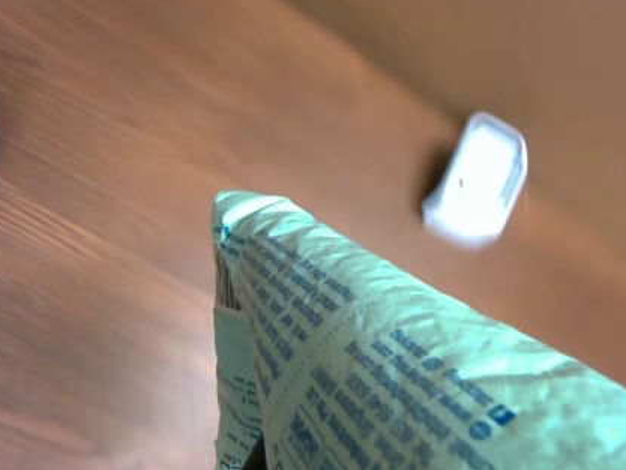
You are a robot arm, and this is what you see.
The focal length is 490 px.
How much distance separates the camera from the spot at pixel (x=81, y=83)? I need it in cm. Just the number.
=> 52.2
Estimate the distance that separates the spot at pixel (x=9, y=386) and the spot at pixel (x=623, y=3). I need it in cm. Just the number.
=> 66.1
Out of the spot at pixel (x=108, y=71) and the spot at pixel (x=623, y=3), which one is the farther away?
=> spot at pixel (x=108, y=71)
